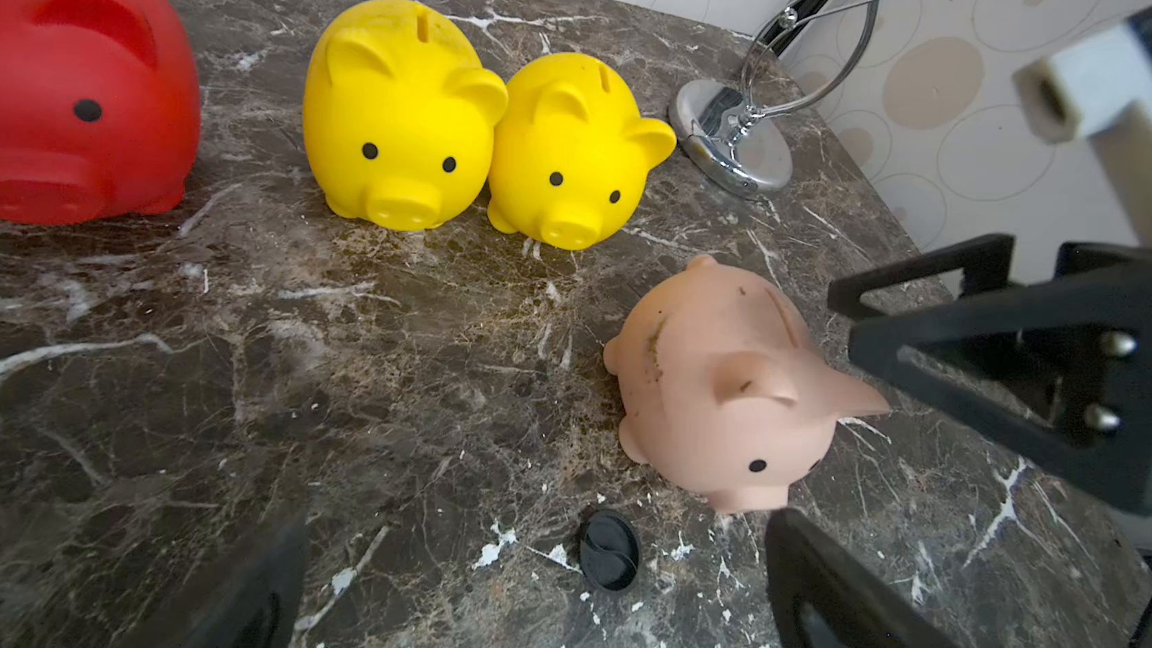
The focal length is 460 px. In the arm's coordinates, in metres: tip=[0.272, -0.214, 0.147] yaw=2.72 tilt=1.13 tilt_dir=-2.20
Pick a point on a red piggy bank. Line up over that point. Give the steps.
Red piggy bank: pixel (42, 92)
Where the gripper would land: (405, 582)
Gap right in the image ≈ -0.157 m
Gap up in the image ≈ 0.123 m
Image right, in the arm's axes = (cos(yaw), sin(yaw)) = (cos(2.72), sin(2.72)) = (-0.912, 0.409)
Image up, in the arm's axes = (-sin(yaw), cos(yaw)) = (-0.409, -0.912)
Move = gap right × image right + gap up × image up = -0.157 × (-0.912, 0.409) + 0.123 × (-0.409, -0.912) = (0.093, -0.176) m
New position = tip + move = (0.272, -0.214) + (0.093, -0.176) = (0.365, -0.390) m
Distance to move = √(0.093² + (-0.176)²) = 0.199 m
Lined up already (within 0.02 m)? 0.199 ≥ 0.02, so no
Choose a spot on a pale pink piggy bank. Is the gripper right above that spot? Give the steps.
Pale pink piggy bank: pixel (736, 397)
Where the gripper would land: (405, 582)
Gap right in the image ≈ 0.111 m
Gap up in the image ≈ 0.060 m
Image right, in the arm's axes = (cos(yaw), sin(yaw)) = (cos(2.72), sin(2.72)) = (-0.912, 0.409)
Image up, in the arm's axes = (-sin(yaw), cos(yaw)) = (-0.409, -0.912)
Move = gap right × image right + gap up × image up = 0.111 × (-0.912, 0.409) + 0.060 × (-0.409, -0.912) = (-0.126, -0.009) m
New position = tip + move = (0.272, -0.214) + (-0.126, -0.009) = (0.146, -0.223) m
Distance to move = √((-0.126)² + (-0.009)²) = 0.126 m
Lined up (within 0.02 m)? 0.126 ≥ 0.02, so no
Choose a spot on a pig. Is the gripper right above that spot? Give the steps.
Pig: pixel (576, 154)
Where the gripper would land: (405, 582)
Gap right in the image ≈ 0.046 m
Gap up in the image ≈ 0.179 m
Image right, in the arm's axes = (cos(yaw), sin(yaw)) = (cos(2.72), sin(2.72)) = (-0.912, 0.409)
Image up, in the arm's axes = (-sin(yaw), cos(yaw)) = (-0.409, -0.912)
Move = gap right × image right + gap up × image up = 0.046 × (-0.912, 0.409) + 0.179 × (-0.409, -0.912) = (-0.115, -0.144) m
New position = tip + move = (0.272, -0.214) + (-0.115, -0.144) = (0.157, -0.358) m
Distance to move = √((-0.115)² + (-0.144)²) = 0.184 m
Lined up (within 0.02 m)? 0.184 ≥ 0.02, so no
